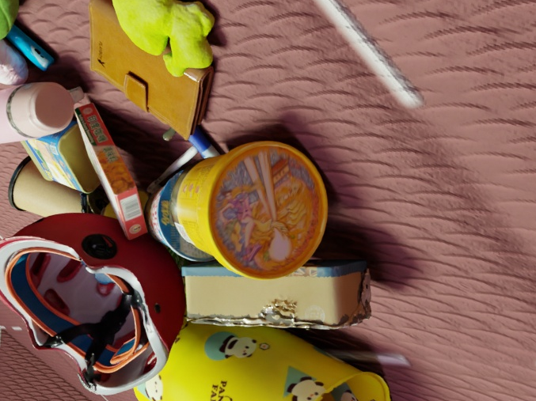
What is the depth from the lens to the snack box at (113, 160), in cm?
82.5
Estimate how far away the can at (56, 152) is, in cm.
95.1
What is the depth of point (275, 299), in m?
0.671
